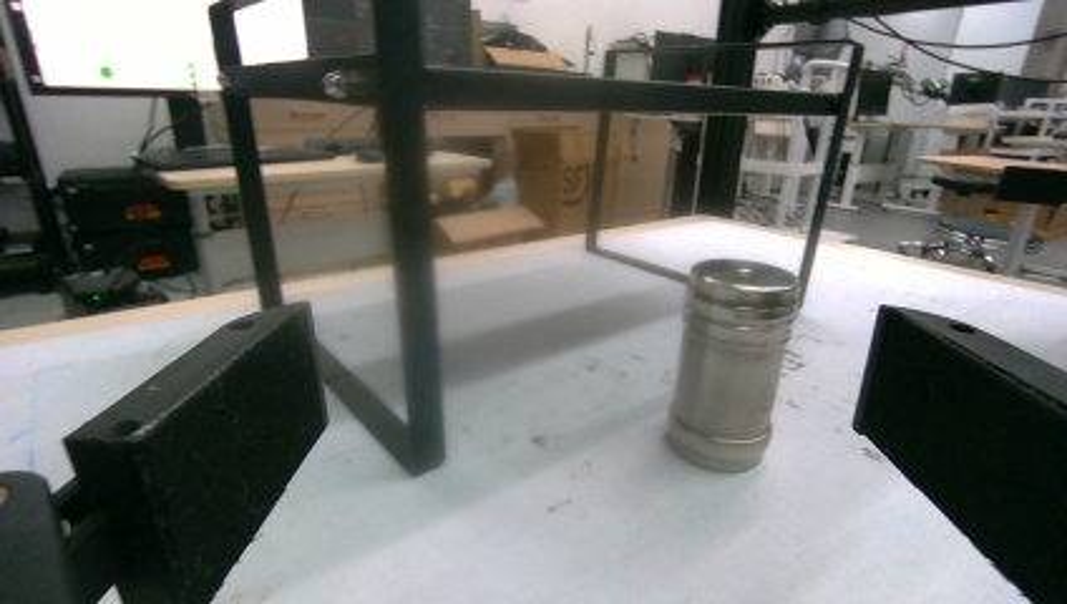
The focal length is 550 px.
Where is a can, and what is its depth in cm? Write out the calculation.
Location: (731, 366)
Endpoints: (679, 358), (779, 372)
Size in pixels = sqrt((779 - 679)^2 + (372 - 358)^2) = 101 px
Actual size ≈ 3.7 cm
Distance = focal length * actual size / size in pixels = 550 * 3.7 / 101 = 20.1 cm
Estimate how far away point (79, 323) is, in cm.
34.0
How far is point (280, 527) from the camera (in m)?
0.187
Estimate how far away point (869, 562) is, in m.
0.181
